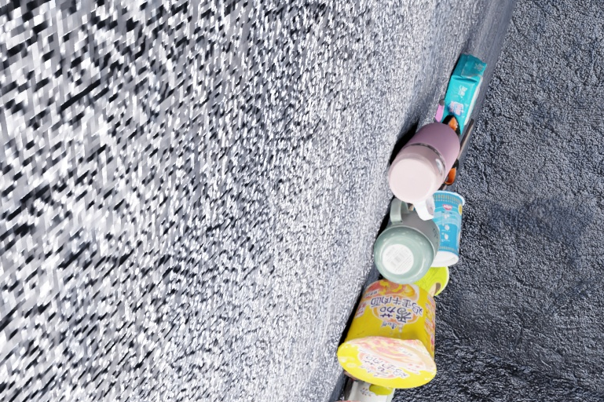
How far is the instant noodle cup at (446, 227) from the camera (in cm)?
122.9
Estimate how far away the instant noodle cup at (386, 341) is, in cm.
101.6
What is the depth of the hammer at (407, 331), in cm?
133.0
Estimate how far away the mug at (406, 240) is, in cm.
99.9
